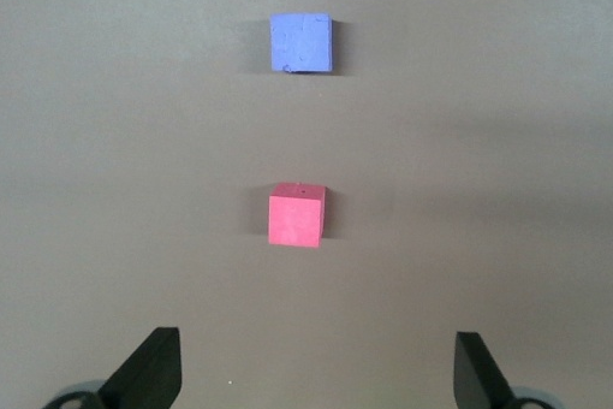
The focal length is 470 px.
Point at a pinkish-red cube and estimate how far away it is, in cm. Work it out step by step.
Pixel: (297, 217)
Endpoints: (293, 245), (298, 183)
Apparent size = sqrt((298 - 293)**2 + (245 - 183)**2) = 62 px
Actual size ~ 7.8 cm
Distance from the camera = focal length * actual size / apparent size = 470 * 7.8 / 62 = 59.1 cm
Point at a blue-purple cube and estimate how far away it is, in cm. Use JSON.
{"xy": [302, 43], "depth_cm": 49.3}
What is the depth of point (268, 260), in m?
0.622
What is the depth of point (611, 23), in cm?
53.2
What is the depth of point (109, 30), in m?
0.554
